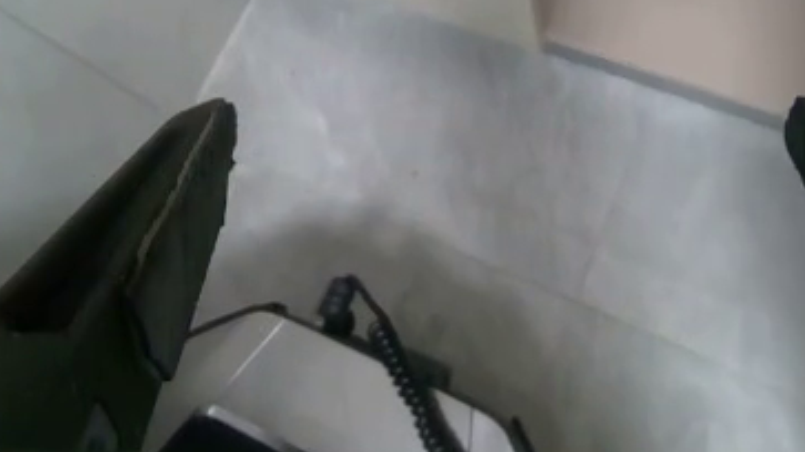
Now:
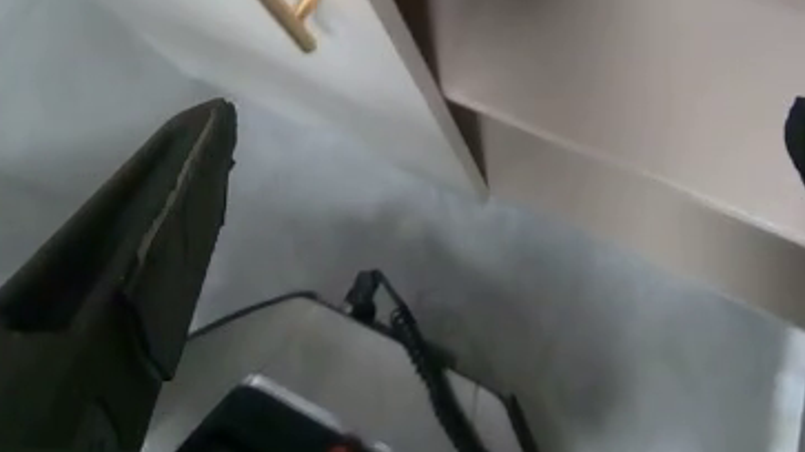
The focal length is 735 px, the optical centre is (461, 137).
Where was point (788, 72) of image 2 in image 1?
out of view
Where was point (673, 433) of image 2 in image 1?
[753, 285]
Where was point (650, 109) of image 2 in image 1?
out of view
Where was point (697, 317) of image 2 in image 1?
[772, 164]
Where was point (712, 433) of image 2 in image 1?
[796, 282]
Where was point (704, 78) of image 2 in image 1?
out of view
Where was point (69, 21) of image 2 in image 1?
out of view
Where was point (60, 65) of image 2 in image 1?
out of view
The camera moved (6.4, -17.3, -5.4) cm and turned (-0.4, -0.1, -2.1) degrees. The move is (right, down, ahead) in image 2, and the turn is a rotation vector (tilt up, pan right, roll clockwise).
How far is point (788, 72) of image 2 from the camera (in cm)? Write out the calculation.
Match in image 1: out of view, so can't triangulate
Depth ≈ 54.9 cm
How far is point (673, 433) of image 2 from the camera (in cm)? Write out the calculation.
Match in image 1: (753, 285)
Lens distortion: small
With the camera's turn undone = (753, 285) rotated by (0.4, 0.1, 2.1) degrees = (749, 290)
Shift in y = 290 - 433 = -143 px
Pixels from centre = 290 - 137 = 153 px
Depth = (focal length · move down - pixels from centre · move ahead) / shift = (735 · (-17.3) - 153 · (-5.4)) / (-143) = (-12715.5 - (-826.2)) / (-143) = -11889.3 / (-143) = 83.1 cm
